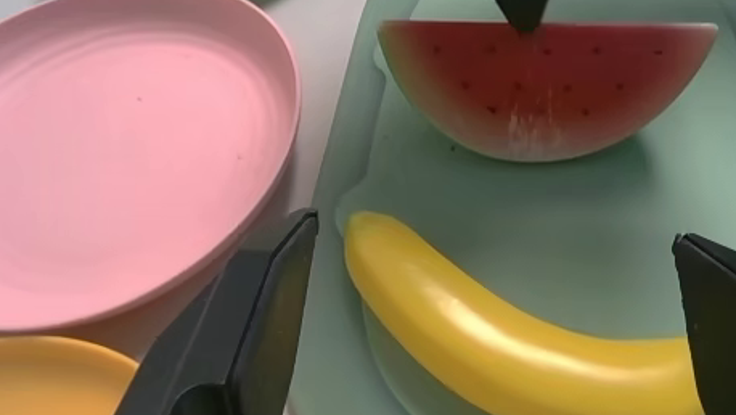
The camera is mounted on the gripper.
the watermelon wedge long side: 4.5 inches
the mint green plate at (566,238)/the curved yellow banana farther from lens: the mint green plate
